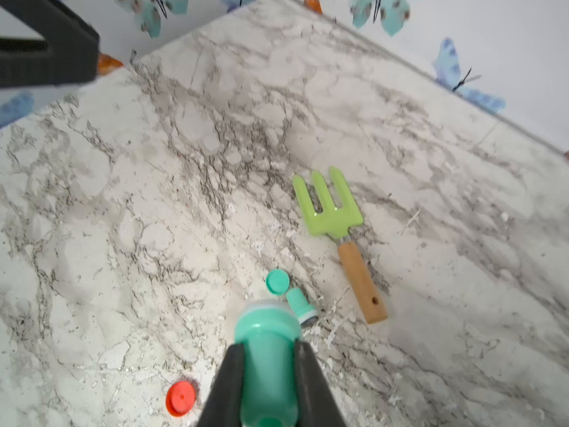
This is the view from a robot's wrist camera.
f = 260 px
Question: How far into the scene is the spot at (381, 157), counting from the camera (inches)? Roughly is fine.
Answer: 15 inches

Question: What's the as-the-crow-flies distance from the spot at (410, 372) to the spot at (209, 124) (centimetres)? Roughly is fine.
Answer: 39 centimetres

